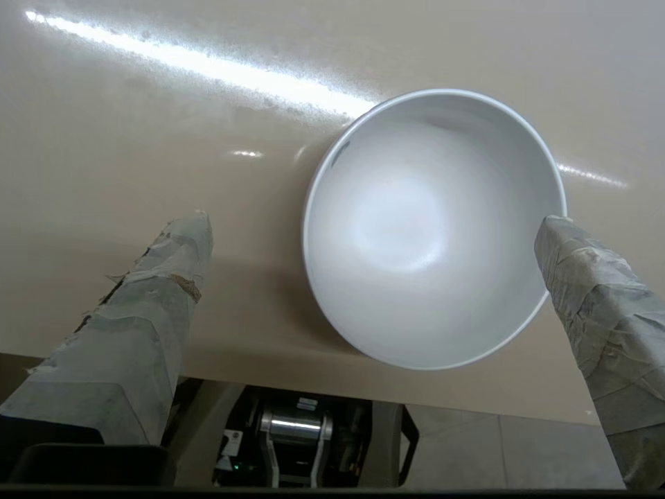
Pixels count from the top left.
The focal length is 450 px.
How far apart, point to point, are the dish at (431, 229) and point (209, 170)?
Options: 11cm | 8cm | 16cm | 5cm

11cm

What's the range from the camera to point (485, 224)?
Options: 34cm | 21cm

21cm

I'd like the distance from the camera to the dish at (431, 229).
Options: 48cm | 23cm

23cm

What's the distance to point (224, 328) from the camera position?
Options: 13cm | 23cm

23cm

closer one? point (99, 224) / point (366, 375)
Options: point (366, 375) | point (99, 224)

point (99, 224)

